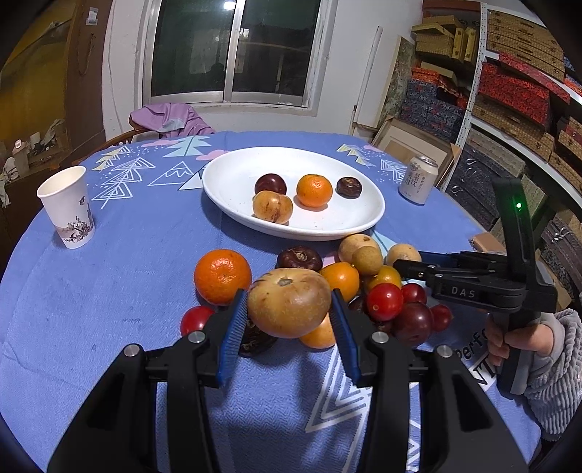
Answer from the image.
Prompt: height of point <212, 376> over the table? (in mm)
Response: It's 88 millimetres up.

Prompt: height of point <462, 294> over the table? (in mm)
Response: Its height is 69 millimetres.

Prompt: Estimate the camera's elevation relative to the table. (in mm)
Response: The camera is at 164 millimetres.

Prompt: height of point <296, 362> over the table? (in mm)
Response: It's 0 millimetres up.

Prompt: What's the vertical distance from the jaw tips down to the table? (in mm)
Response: I'd estimate 53 millimetres.

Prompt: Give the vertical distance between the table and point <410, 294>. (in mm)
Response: Its height is 22 millimetres.

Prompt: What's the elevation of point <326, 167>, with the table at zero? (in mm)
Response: Its height is 18 millimetres.

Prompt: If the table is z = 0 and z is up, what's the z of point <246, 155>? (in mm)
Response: It's 25 millimetres up.

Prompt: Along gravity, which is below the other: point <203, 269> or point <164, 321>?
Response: Point <164, 321> is lower.

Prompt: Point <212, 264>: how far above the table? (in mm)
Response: It's 39 millimetres up.

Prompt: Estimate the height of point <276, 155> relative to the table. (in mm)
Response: Its height is 22 millimetres.

